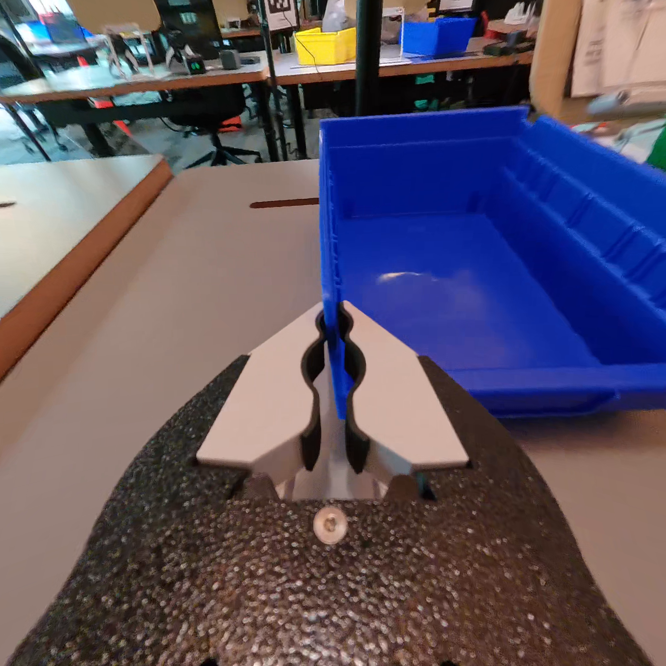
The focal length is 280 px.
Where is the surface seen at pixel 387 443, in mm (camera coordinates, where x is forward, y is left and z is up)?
(68, -13, -27)

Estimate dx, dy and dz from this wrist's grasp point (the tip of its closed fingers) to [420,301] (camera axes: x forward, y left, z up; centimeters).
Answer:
(10.3, -8.0, 1.4)

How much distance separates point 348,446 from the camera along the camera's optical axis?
0.260ft

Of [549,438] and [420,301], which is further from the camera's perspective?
[420,301]

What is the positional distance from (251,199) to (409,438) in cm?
43.3

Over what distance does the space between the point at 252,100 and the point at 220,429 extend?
4671 mm

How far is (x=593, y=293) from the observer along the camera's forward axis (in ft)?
0.69

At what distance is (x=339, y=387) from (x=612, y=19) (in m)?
0.43

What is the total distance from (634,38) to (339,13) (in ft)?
5.72

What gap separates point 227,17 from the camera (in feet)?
9.12

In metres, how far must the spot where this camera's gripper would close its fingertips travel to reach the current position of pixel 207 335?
0.14

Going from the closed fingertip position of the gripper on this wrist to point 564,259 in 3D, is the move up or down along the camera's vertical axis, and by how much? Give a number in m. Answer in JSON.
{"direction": "up", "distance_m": 0.047}

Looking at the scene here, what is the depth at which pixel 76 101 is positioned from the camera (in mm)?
1354

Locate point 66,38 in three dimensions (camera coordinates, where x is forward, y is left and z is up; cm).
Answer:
(333.8, 318.5, 352.0)

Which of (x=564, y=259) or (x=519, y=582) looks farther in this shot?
(x=564, y=259)

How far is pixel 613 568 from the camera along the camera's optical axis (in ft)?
0.44

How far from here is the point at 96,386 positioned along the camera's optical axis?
21.6cm

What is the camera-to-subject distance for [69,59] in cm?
307.9

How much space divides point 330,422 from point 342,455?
22 millimetres

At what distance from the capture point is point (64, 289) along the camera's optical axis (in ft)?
0.94

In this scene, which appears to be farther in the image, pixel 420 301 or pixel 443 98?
pixel 443 98

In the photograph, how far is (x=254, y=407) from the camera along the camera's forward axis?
7.7 centimetres

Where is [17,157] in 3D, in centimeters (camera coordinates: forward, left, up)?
(298.6, 337.5, 187.7)

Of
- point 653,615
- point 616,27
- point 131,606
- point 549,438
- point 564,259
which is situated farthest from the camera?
point 616,27

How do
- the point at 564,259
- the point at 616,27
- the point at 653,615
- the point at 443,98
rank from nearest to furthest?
1. the point at 653,615
2. the point at 564,259
3. the point at 616,27
4. the point at 443,98

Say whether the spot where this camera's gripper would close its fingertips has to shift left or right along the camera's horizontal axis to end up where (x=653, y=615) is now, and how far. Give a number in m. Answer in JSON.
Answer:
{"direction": "right", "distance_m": 0.142}

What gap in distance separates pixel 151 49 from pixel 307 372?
7.956ft
